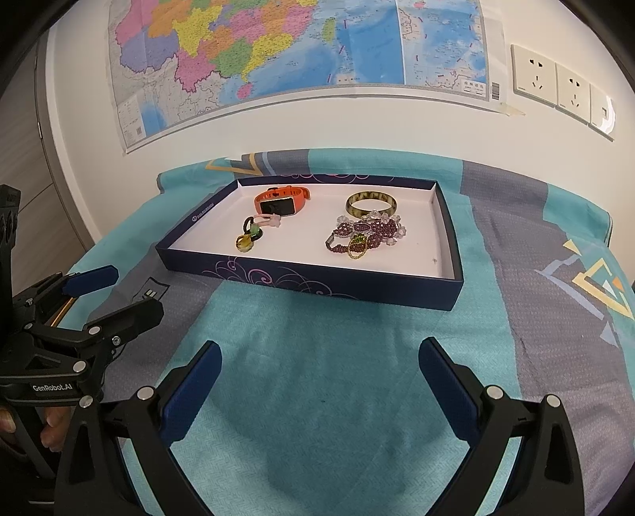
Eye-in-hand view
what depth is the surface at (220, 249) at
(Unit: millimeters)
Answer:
roughly 259 millimeters
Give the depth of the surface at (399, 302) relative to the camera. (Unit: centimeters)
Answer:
roughly 17.3 centimeters
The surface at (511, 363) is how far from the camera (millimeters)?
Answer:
roughly 120 millimeters
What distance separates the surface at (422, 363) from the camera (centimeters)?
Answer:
roughly 10.3 centimeters
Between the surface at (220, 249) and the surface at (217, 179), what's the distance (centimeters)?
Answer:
roughly 28.8 centimeters
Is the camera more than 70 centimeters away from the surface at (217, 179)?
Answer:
no
